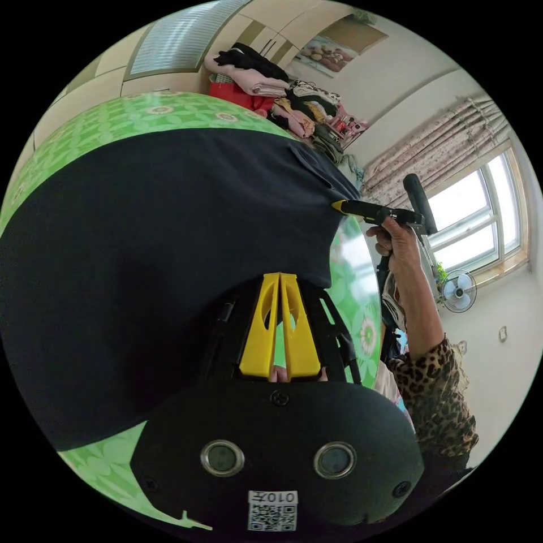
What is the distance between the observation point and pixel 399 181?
1.076 metres

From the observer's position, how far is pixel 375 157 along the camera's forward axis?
112.6 centimetres

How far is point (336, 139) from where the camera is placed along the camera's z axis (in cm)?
116.4

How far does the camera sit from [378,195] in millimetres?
1280

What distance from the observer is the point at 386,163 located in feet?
3.454

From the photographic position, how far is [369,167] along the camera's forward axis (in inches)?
46.77
